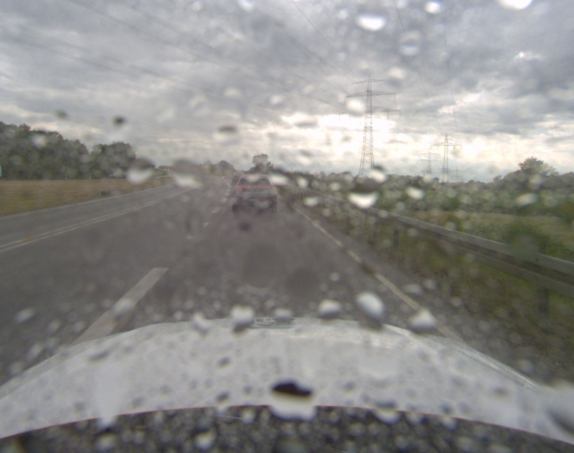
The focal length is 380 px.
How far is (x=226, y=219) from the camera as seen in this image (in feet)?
42.0

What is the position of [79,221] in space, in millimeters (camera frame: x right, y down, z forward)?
(-7353, -186, 13104)

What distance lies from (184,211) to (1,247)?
26.8 feet

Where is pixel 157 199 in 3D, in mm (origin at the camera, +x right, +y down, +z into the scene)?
(-8244, -1711, 23582)

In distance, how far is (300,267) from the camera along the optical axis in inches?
253

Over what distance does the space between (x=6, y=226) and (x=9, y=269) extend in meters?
6.78

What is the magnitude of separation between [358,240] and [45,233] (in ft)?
27.5

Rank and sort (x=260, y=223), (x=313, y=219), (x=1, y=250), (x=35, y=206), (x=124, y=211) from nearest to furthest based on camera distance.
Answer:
(x=1, y=250) < (x=260, y=223) < (x=313, y=219) < (x=124, y=211) < (x=35, y=206)

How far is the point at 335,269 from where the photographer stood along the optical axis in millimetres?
6179

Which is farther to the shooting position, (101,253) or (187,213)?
(187,213)

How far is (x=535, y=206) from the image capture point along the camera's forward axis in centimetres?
5328

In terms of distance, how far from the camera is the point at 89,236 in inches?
374

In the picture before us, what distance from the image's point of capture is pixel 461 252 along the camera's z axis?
17.6 ft

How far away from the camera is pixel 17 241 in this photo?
29.2ft

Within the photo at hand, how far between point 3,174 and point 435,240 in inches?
2719

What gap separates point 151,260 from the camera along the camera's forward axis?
273 inches

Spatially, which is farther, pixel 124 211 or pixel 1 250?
pixel 124 211

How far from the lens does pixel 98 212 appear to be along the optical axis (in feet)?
51.9

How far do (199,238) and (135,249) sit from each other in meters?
1.63

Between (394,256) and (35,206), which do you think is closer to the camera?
(394,256)

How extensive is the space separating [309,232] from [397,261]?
11.3ft

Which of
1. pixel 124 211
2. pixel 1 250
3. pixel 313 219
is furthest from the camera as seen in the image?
pixel 124 211

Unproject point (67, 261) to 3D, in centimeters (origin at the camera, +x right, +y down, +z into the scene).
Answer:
(-405, 62, 691)
